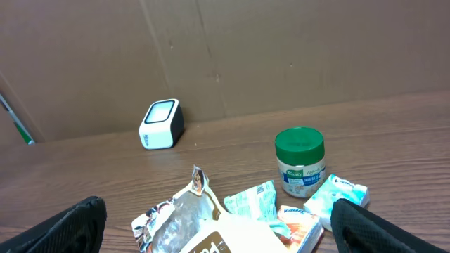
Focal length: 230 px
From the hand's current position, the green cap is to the right.
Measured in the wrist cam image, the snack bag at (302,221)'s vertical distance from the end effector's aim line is 14.0 cm down.
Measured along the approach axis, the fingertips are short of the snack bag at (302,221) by 12.2 cm.
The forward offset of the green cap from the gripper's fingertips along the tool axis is 20.7 cm.
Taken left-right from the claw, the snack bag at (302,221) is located 9.2 cm to the right.
